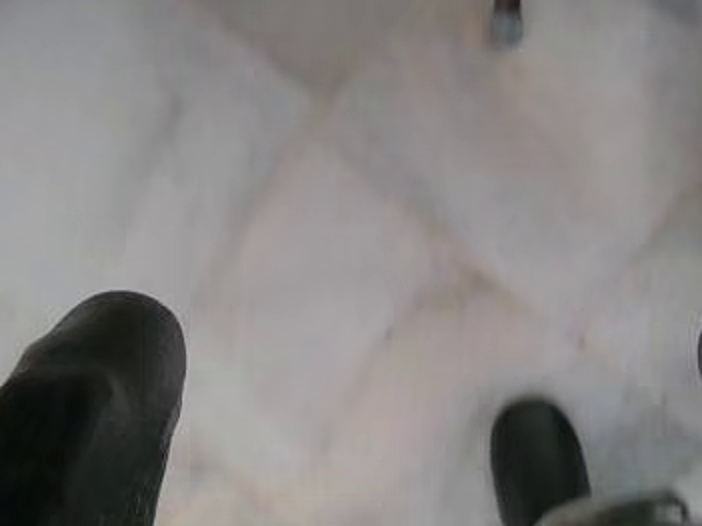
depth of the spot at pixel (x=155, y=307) The depth is 10.1 cm.
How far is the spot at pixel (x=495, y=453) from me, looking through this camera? 59.9 cm.
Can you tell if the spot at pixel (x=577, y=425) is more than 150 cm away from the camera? Nope
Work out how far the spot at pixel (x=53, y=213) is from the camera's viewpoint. Depth: 66.9 cm.
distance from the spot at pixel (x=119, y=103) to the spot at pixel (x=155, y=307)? That's roughly 61.2 cm.
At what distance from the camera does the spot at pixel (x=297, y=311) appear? It's 63.7 cm away.
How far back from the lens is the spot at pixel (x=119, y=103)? Maybe 67.6 cm.
